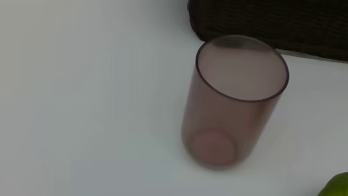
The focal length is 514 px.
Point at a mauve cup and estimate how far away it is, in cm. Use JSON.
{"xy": [231, 102], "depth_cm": 35.5}
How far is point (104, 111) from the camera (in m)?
0.460
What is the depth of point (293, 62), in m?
0.524
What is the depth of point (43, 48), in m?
0.497
